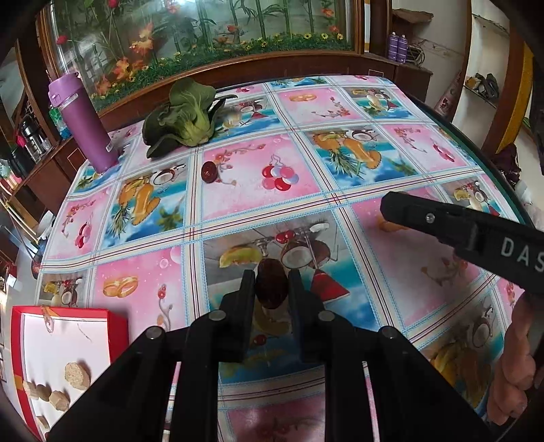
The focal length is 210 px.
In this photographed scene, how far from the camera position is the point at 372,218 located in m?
0.18

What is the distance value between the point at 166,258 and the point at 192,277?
3.6cm

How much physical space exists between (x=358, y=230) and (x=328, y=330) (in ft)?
0.42

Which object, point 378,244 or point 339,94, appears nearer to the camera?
point 378,244

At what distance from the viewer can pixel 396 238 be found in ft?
0.55

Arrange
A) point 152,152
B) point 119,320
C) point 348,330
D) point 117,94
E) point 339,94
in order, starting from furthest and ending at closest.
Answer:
point 117,94
point 339,94
point 152,152
point 119,320
point 348,330

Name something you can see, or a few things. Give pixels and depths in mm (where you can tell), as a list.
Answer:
- fruit-print tablecloth [258,204]: 207 mm
- purple bottle [82,119]
- red box [68,343]
- wooden-framed glass cabinet [204,41]
- bok choy [184,116]: 238 mm
- dark red-brown jujube [271,289]: 113 mm

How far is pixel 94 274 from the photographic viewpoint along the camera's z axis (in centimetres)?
17.5

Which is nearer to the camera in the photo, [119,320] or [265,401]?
[265,401]

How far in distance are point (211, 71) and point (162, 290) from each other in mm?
1096

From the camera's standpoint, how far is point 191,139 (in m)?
0.27

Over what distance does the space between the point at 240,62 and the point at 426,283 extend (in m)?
1.16

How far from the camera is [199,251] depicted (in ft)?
0.59

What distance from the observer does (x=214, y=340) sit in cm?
6.6

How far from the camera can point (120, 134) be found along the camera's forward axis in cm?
39.2

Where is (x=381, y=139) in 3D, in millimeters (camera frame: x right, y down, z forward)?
(167, -127, 262)

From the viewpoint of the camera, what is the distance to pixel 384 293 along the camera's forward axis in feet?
0.47

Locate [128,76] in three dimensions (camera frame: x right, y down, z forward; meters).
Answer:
(-0.761, -0.797, 0.715)
